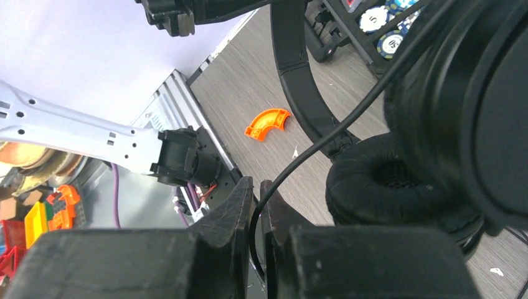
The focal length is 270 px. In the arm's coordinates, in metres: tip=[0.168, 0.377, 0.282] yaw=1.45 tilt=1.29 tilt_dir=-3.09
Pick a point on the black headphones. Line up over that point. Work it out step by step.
Black headphones: at (457, 105)
Where the gripper would land: (359, 227)
Gap right in the picture ≈ 0.088 m
Gap up in the picture ≈ -0.009 m, ignoring height (the point only appears above the landing spot because of the viewpoint)
Picture right, in the arm's axes = (cos(yaw), sin(yaw)) = (cos(1.45), sin(1.45)) = (0.121, 0.993)
Picture up, in the arm's axes = (-sin(yaw), cos(yaw)) = (-0.993, 0.121)
Move = gap right * picture right + gap up * picture up = 0.088 * (0.121, 0.993) + (-0.009) * (-0.993, 0.121) = (0.020, 0.086) m
New position = tip + move = (0.168, 0.377) + (0.020, 0.086) = (0.188, 0.463) m
Length of the move = sqrt(0.020^2 + 0.086^2) = 0.088 m
Lined up before the move (within 0.02 m)? 0.088 >= 0.02, so no
